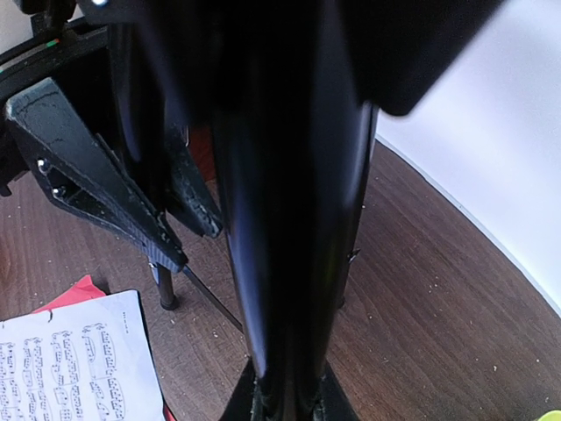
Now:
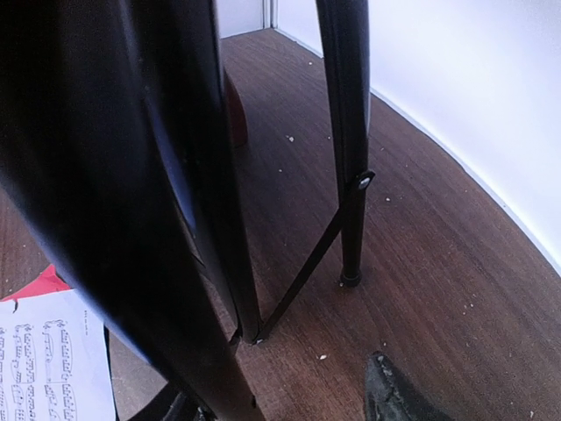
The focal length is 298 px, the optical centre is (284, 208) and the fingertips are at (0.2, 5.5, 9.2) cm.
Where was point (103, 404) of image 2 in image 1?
[150, 390]
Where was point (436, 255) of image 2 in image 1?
[404, 248]
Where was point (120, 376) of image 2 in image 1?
[163, 365]
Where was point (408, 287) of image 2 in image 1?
[384, 273]
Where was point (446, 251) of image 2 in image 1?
[412, 244]
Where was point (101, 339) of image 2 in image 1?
[142, 335]
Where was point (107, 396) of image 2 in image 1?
[152, 382]
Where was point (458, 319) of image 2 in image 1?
[426, 296]
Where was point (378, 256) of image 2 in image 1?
[359, 251]
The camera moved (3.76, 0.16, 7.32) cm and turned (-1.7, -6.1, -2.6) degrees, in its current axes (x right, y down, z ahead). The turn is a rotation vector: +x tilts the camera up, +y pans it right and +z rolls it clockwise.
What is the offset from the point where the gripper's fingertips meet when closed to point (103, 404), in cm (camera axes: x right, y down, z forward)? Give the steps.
Same point in image 1: (150, 390)
Lens distortion: too large to triangulate
Estimated depth ≈ 17.8 cm
Right of the camera ≈ -15.1 cm
Down from the camera ≈ 16.3 cm
Offset = (right, down, depth) − fingertips = (-15.1, 16.3, 17.8) − (0.2, 5.5, 9.2) = (-15.3, 10.8, 8.6) cm
Would the fingertips close on that exact spot? no
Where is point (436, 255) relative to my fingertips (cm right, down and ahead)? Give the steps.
Same point in image 1: (404, 248)
Lens distortion: too large to triangulate
Estimated depth ≈ 27.0 cm
Right of the camera ≈ 15.2 cm
Down from the camera ≈ 4.7 cm
Offset = (right, down, depth) − fingertips = (15.2, 4.7, 27.0) − (0.2, 5.5, 9.2) = (15.0, -0.8, 17.8) cm
Would the fingertips close on that exact spot? no
